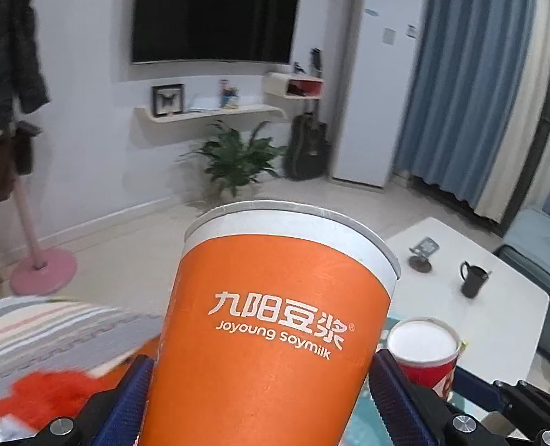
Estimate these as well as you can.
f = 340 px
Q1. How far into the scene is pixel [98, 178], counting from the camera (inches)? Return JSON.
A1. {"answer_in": 62.8}

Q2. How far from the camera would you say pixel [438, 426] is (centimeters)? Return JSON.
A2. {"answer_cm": 6.6}

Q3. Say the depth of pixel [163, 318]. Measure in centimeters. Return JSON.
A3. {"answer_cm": 32.4}

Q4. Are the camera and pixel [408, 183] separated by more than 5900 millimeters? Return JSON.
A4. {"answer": false}

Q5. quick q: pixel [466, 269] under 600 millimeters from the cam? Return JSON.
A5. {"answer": false}

